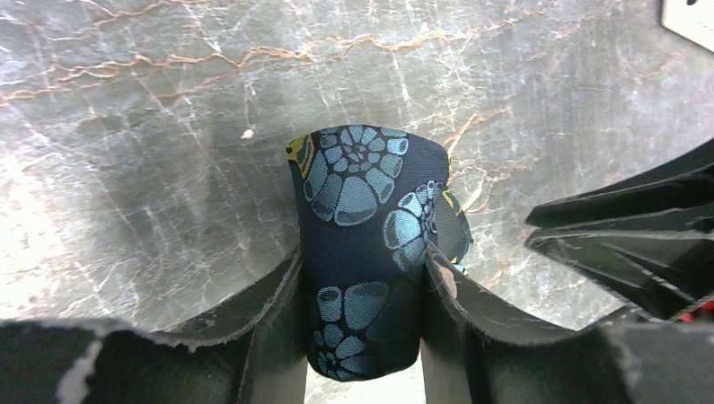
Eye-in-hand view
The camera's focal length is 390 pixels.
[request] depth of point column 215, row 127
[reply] 146mm
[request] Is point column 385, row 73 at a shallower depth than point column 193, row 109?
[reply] no
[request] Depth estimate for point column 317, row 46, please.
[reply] 164mm
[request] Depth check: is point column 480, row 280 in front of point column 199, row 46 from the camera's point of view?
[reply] no
